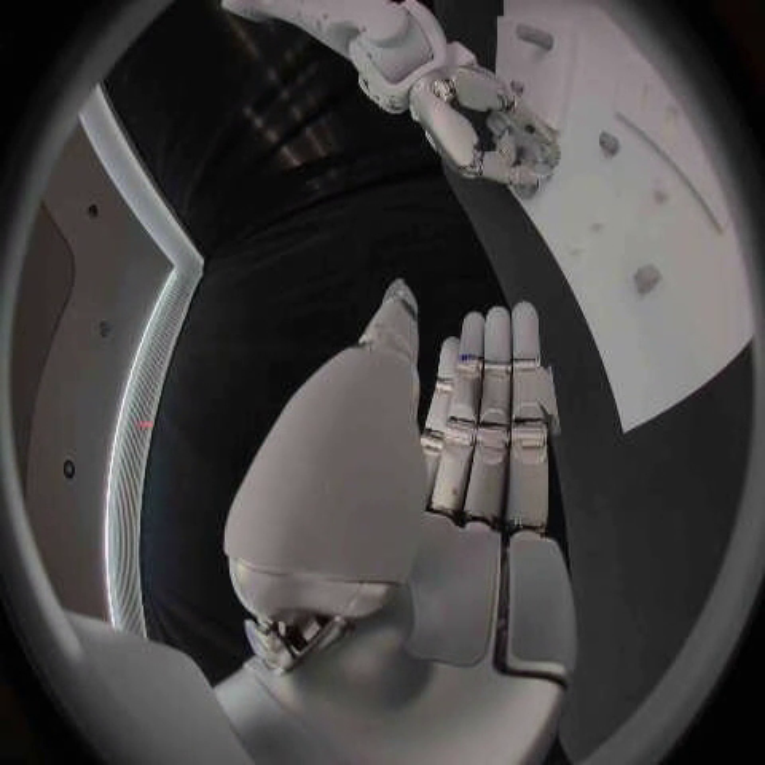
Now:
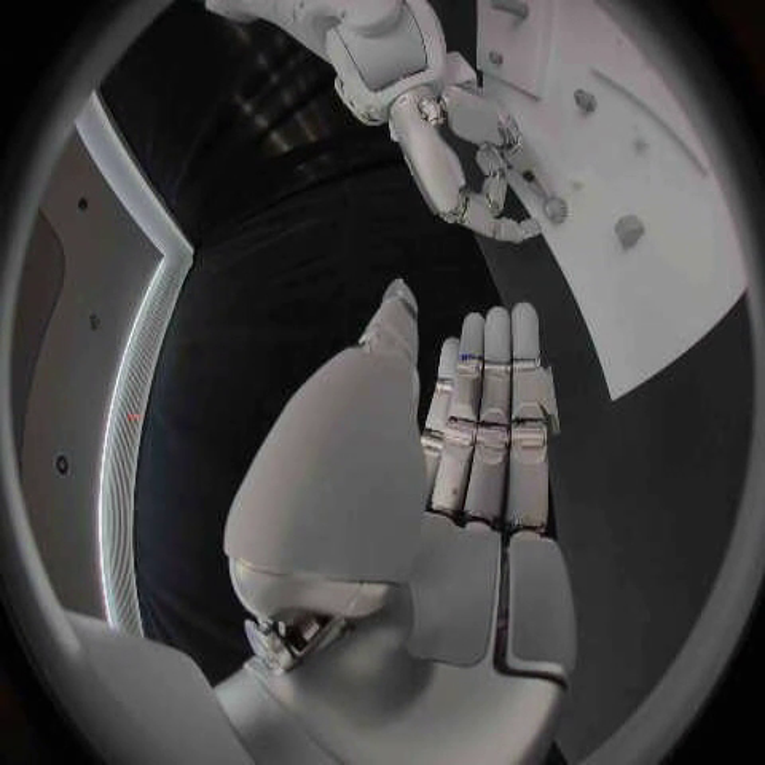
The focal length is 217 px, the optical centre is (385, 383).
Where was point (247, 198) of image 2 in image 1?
[258, 211]
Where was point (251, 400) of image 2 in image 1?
[261, 414]
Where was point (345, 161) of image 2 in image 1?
[354, 176]
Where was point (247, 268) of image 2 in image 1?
[258, 281]
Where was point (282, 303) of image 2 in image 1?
[293, 318]
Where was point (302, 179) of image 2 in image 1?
[311, 193]
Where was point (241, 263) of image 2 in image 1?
[251, 276]
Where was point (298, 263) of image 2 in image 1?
[309, 278]
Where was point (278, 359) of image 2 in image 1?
[288, 374]
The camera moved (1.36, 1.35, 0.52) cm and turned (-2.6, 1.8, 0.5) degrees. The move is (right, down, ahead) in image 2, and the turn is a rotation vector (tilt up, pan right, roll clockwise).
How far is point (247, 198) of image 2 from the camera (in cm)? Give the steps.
Same point in image 1: (258, 211)
Lens distortion: too large to triangulate
Estimated depth ≈ 131.1 cm
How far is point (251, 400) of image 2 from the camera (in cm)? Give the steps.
Same point in image 1: (261, 414)
Lens distortion: too large to triangulate
Estimated depth ≈ 73.1 cm
